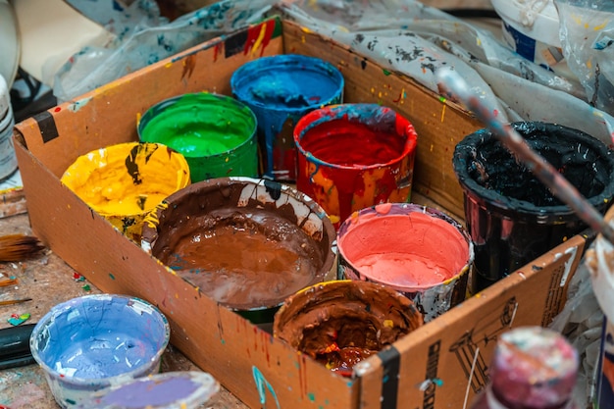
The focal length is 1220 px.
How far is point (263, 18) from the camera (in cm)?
118.6
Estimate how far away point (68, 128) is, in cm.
104.8
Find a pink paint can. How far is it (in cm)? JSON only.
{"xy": [408, 253], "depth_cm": 100.6}
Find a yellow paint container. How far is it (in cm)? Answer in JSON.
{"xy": [127, 181], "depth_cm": 106.8}
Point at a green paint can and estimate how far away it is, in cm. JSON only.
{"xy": [205, 133], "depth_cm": 113.2}
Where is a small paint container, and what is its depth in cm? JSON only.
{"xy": [243, 242], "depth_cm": 99.3}
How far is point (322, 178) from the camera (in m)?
1.018
